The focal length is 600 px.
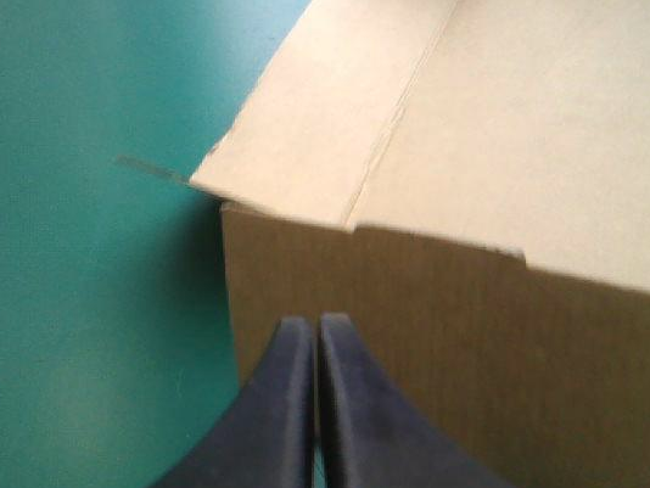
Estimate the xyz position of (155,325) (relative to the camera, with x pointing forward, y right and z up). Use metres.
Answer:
(0.319, -0.089, -0.043)

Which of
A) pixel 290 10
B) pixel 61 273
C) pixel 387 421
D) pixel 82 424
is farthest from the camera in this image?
pixel 290 10

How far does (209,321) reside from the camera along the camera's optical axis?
12.51 inches

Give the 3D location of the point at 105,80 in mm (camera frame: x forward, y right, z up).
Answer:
(478, -178, 132)

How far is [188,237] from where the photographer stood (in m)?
0.358

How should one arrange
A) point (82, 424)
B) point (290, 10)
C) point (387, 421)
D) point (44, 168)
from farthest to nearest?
point (290, 10) → point (44, 168) → point (82, 424) → point (387, 421)

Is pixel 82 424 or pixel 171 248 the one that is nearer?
pixel 82 424

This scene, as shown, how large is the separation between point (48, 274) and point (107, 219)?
0.048 metres

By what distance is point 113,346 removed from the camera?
1.025 ft

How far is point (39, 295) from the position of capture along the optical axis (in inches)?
13.30

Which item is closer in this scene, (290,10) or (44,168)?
(44,168)

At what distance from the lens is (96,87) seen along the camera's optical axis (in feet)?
1.548

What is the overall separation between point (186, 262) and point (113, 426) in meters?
0.098

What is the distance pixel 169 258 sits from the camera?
34.8 centimetres

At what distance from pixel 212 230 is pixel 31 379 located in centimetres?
12.3

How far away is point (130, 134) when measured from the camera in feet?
1.404

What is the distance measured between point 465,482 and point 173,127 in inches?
15.75

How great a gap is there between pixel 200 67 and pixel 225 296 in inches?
9.22

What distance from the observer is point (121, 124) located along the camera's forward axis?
17.18 inches

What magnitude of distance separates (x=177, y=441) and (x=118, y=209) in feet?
0.531

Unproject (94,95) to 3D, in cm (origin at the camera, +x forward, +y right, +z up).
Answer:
(46.4, -18.1, 11.7)

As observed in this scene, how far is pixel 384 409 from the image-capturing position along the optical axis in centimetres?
8.4

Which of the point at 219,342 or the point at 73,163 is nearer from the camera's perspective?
the point at 219,342
